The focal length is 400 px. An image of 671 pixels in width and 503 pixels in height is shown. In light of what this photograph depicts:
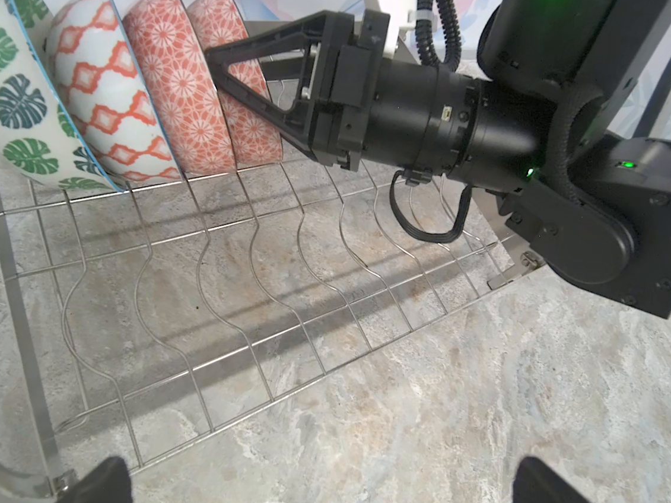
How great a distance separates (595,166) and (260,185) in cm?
25.5

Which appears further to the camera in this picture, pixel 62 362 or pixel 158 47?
pixel 62 362

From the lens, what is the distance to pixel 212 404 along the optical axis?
26.9cm

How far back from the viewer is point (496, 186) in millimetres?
219

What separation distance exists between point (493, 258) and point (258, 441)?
28.9cm

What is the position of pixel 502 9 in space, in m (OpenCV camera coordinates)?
(0.077, -0.105, 0.185)

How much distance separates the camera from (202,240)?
0.318 meters

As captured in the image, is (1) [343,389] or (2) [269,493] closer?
(2) [269,493]

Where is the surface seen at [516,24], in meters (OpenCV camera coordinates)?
(0.082, -0.096, 0.181)

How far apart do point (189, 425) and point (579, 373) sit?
1.188 ft

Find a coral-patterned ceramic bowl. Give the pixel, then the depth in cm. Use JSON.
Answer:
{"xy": [250, 145], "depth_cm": 26.7}

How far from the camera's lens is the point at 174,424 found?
25.6 centimetres

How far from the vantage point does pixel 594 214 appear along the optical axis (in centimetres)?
18.2

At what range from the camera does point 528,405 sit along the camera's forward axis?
35.9 centimetres

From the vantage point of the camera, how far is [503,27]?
0.610 ft

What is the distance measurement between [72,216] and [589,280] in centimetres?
33.2

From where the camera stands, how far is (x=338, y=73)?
197 millimetres

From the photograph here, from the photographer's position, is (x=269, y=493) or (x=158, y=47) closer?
(x=158, y=47)
